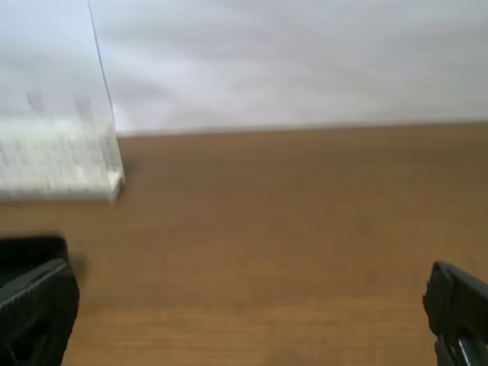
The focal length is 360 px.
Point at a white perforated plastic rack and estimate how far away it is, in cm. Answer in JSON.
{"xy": [33, 159], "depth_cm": 43.6}
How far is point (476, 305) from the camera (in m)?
0.076
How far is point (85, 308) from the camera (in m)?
0.314
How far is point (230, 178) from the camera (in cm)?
50.1
